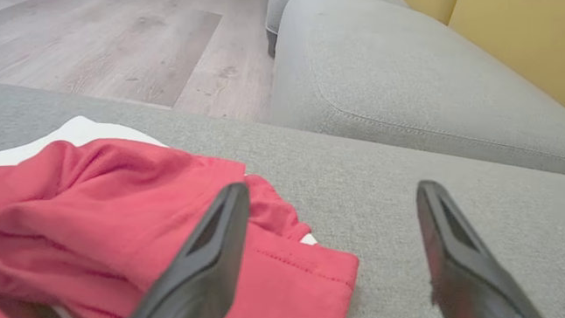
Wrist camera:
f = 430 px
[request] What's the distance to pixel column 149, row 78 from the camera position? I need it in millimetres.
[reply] About 1365 millimetres.
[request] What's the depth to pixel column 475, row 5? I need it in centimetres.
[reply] About 136.9 centimetres.
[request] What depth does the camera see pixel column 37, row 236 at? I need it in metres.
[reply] About 0.146 metres.
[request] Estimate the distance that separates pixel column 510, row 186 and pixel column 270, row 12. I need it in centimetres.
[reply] About 154.9 centimetres.
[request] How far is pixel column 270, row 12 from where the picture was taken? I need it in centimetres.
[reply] About 176.4 centimetres.
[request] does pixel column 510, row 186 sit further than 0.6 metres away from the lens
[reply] No.
